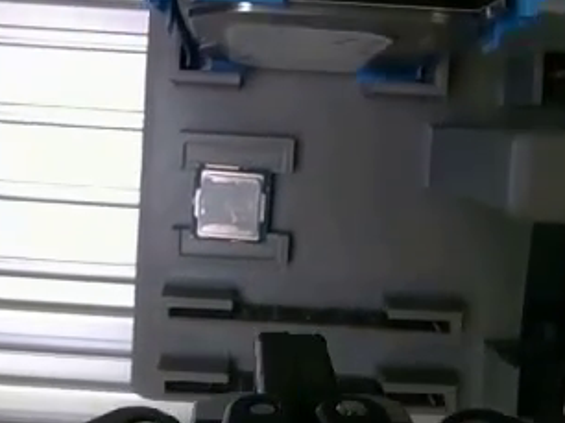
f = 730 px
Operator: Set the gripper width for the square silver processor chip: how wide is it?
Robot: ~35 millimeters.
